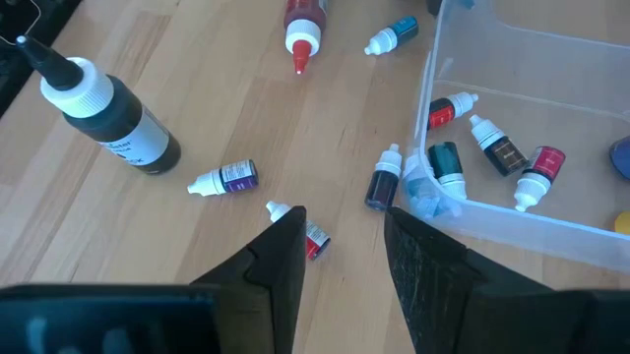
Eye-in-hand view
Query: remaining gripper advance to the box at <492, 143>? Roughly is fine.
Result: 0.12 meters
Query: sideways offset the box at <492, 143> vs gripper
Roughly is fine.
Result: Right by 0.11 meters
